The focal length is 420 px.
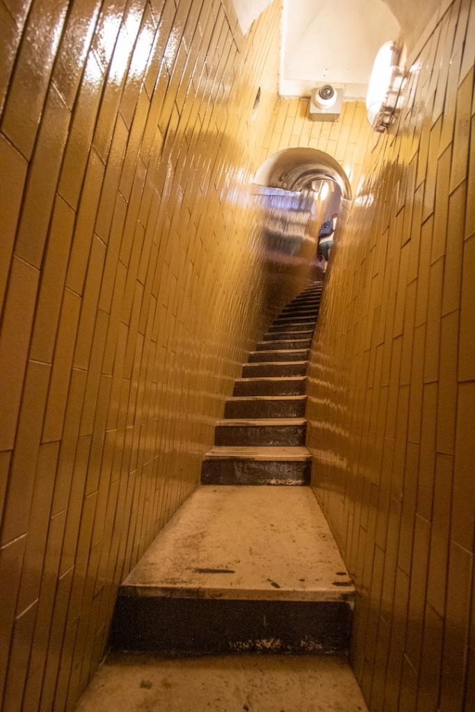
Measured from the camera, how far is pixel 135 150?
120 cm

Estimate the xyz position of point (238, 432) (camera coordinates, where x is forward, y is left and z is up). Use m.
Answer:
(3.18, -0.01, -0.58)

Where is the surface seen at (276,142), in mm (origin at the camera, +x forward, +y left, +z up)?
(3752, -347, 1907)

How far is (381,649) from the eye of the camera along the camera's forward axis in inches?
44.1

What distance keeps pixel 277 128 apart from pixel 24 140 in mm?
3569

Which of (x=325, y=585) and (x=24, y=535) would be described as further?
(x=325, y=585)

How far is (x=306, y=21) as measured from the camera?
11.1 feet

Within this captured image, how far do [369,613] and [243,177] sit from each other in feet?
9.39

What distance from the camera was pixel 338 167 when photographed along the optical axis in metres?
3.68

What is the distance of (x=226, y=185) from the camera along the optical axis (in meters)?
2.65

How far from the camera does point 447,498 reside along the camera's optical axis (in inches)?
32.9

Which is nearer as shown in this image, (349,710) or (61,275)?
(61,275)

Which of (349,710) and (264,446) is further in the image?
(264,446)

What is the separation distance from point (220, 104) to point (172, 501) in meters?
2.04

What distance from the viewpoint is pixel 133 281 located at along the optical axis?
53.1 inches

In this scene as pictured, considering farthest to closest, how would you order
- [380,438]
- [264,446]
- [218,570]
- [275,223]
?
[275,223]
[264,446]
[218,570]
[380,438]

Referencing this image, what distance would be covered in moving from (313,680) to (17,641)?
0.92 metres

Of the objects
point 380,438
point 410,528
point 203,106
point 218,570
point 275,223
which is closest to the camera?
point 410,528

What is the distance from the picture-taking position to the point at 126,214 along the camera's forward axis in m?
1.21

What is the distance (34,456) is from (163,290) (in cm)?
98

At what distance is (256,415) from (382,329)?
2.19 m

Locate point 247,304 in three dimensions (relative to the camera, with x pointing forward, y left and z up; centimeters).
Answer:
(406, -9, 49)

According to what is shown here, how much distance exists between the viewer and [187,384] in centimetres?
230
